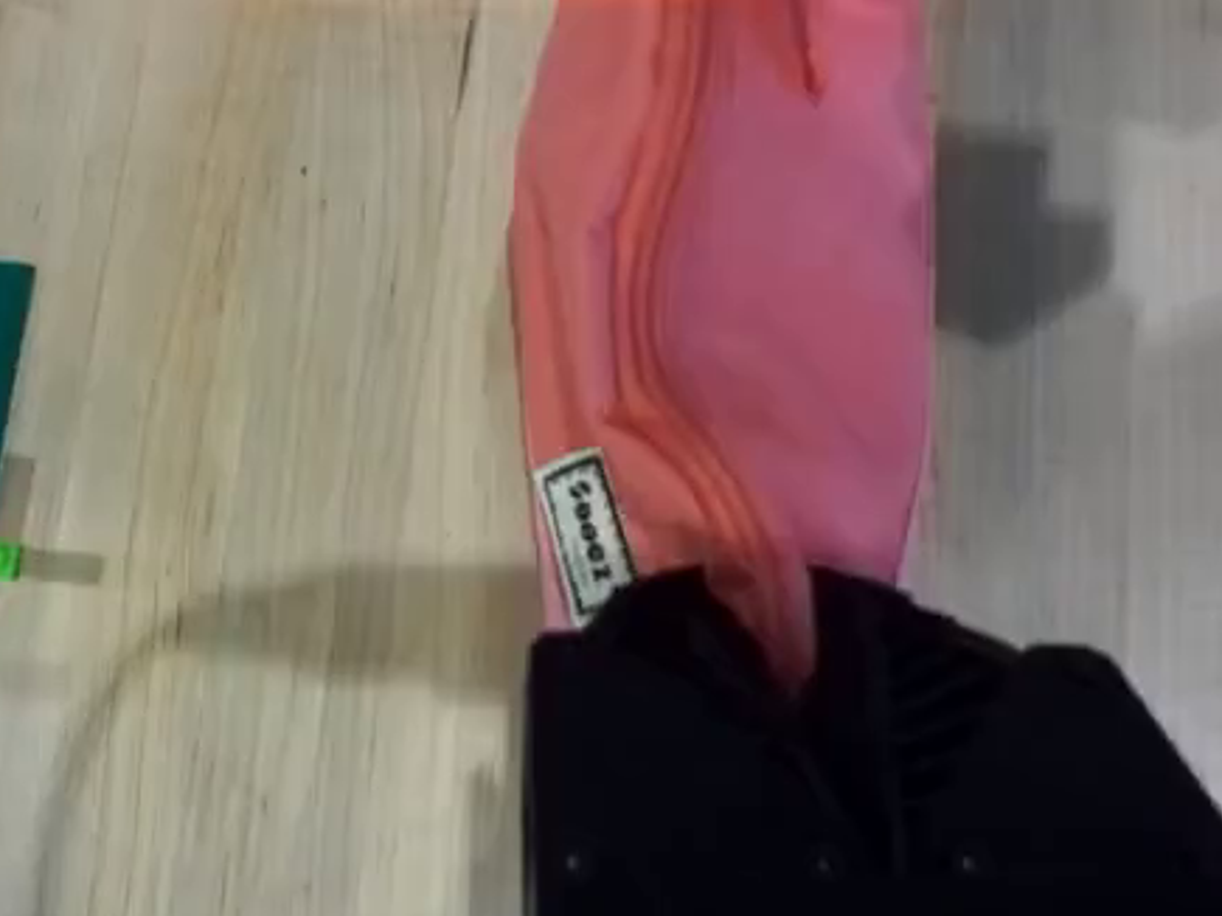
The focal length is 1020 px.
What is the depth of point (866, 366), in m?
0.197
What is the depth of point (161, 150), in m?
0.288
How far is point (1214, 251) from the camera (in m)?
0.269
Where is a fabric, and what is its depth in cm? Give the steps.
Location: (723, 189)
Opposite edges: (521, 339), (928, 339)
Apparent size = 928 − 521 = 407 px
True size ≈ 8.0 cm
Distance from the camera = focal length × true size ÷ apparent size = 1020 × 8.0 ÷ 407 = 20.0 cm
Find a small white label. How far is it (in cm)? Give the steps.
Location: (591, 549)
Opposite edges: (555, 545), (622, 526)
Apparent size = √((622 − 555)² + (545 − 526)²) = 70 px
True size ≈ 1.4 cm
Distance from the camera = focal length × true size ÷ apparent size = 1020 × 1.4 ÷ 70 = 20.4 cm
